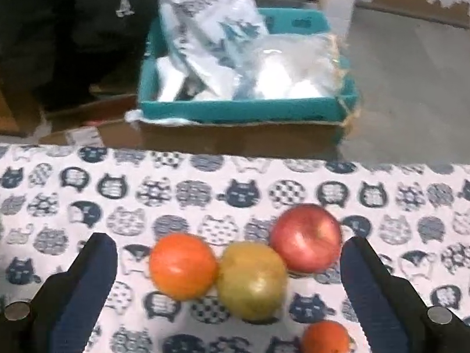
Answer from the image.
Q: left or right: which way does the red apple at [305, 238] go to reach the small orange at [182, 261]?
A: left
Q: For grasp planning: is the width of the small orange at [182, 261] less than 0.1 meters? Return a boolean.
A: true
